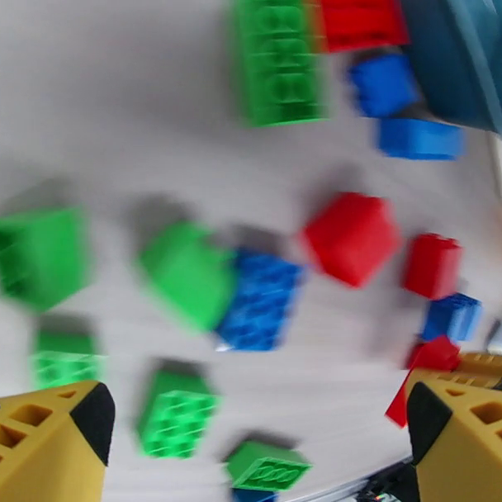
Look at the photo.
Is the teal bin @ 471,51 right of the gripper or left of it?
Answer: Right.
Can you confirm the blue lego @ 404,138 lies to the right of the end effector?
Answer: Yes.
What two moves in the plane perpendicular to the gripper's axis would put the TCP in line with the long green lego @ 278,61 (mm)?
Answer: 11 millimetres to the right, 93 millimetres up.
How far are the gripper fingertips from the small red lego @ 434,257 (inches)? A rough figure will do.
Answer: 8 inches.
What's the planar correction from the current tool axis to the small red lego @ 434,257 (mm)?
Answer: 133 millimetres to the right, 26 millimetres down.
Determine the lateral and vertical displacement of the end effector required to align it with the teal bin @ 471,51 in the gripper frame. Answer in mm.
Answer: 120 millimetres to the right, 116 millimetres up.
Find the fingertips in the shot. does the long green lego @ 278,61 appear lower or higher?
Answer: Higher.
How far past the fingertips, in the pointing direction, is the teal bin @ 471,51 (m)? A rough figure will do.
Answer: 0.11 metres.
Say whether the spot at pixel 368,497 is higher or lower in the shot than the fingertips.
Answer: Lower.
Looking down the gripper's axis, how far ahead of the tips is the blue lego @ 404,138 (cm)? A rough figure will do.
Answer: 13 centimetres.
